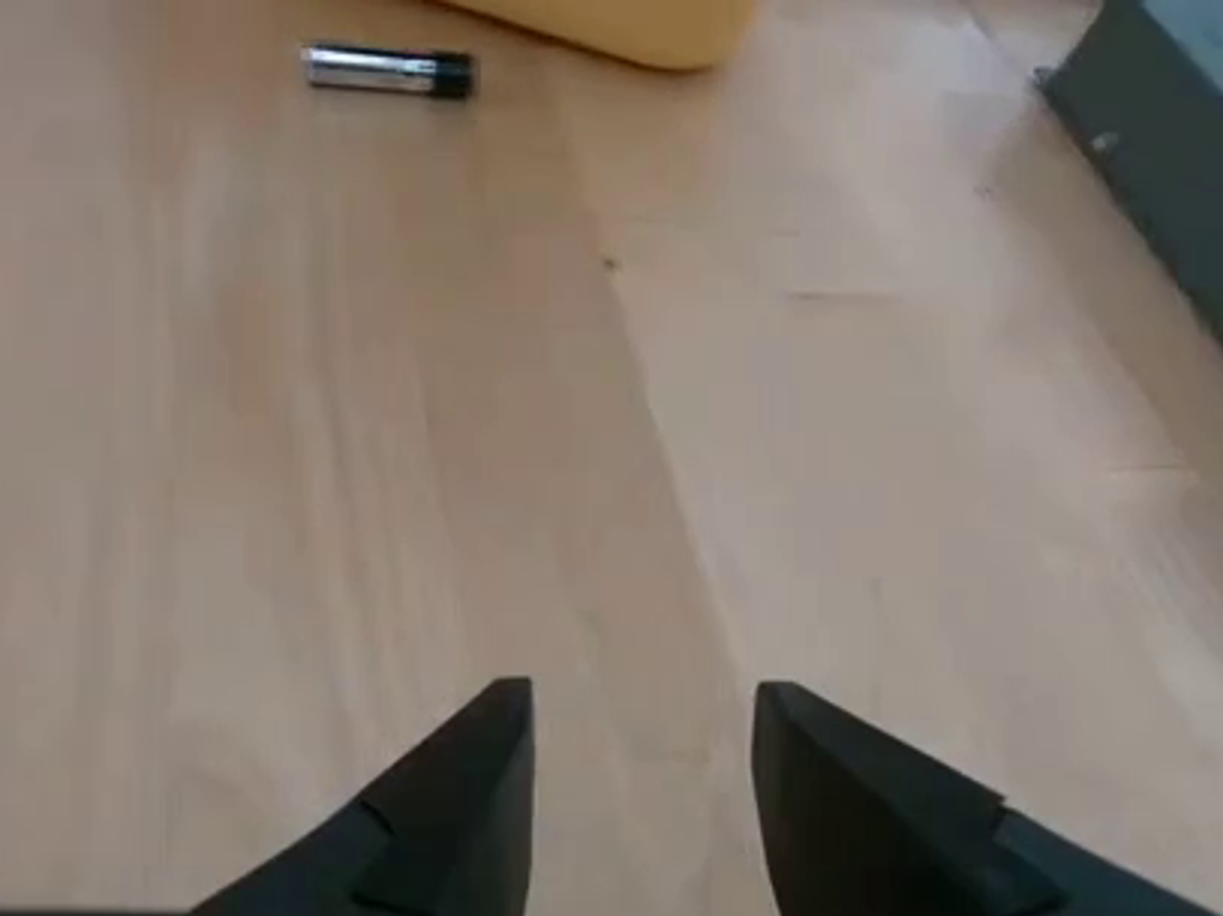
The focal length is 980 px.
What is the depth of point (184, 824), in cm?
13.7
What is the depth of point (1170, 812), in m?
0.17
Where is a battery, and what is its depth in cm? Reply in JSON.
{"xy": [428, 73], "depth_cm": 24.5}
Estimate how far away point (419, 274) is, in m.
0.21
